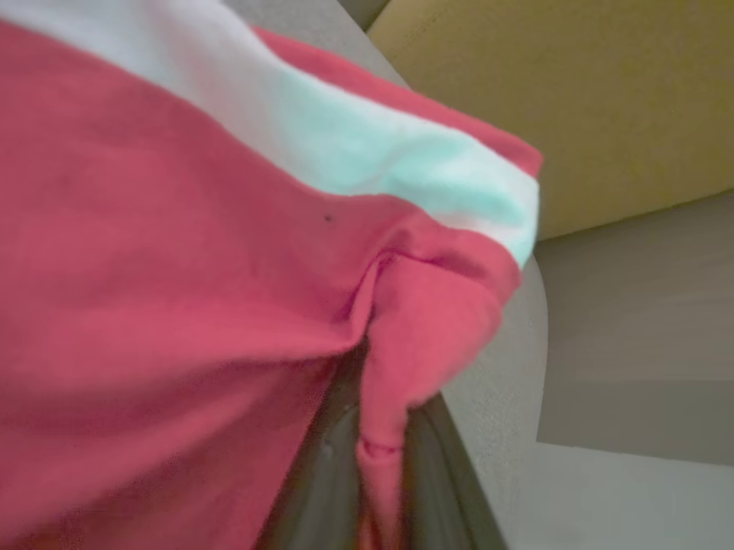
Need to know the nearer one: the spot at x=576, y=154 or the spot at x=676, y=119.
spot at x=676, y=119
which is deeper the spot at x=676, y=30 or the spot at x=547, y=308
spot at x=547, y=308
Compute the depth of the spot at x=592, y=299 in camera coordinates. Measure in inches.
15.7
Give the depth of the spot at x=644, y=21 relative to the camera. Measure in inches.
9.8
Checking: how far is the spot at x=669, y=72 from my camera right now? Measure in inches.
10.5
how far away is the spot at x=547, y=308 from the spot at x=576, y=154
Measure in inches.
6.8
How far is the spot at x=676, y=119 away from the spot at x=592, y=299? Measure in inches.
7.3
